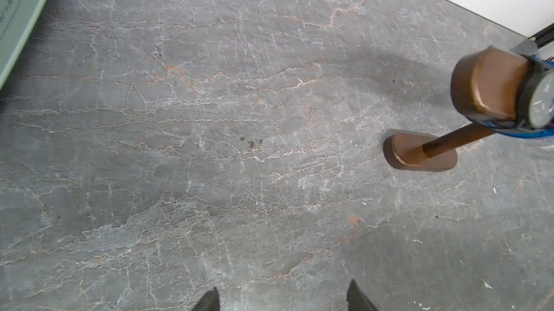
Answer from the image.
Which edge of the black-dial watch, left or right as the camera sees it, should a person grab to hold it at the end nearest the gripper?
Answer:
Left
Is the claim 'the black-dial watch is not on the right side of the photo' correct?
Answer:
No
